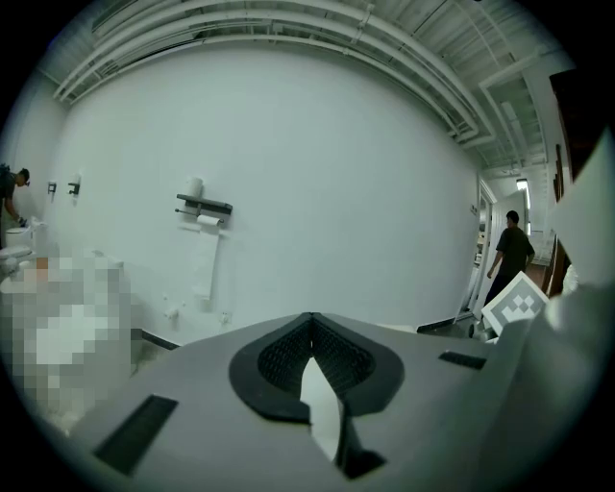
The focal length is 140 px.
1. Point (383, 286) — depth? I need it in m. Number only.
0.932
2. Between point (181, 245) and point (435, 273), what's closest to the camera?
point (181, 245)
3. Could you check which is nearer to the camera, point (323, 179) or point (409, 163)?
point (323, 179)
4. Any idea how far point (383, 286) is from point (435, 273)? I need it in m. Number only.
0.638
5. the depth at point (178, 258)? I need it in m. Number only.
0.658
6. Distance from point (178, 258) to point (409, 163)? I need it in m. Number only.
1.706
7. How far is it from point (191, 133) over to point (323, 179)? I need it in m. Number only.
0.867
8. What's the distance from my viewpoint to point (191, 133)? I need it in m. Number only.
0.599
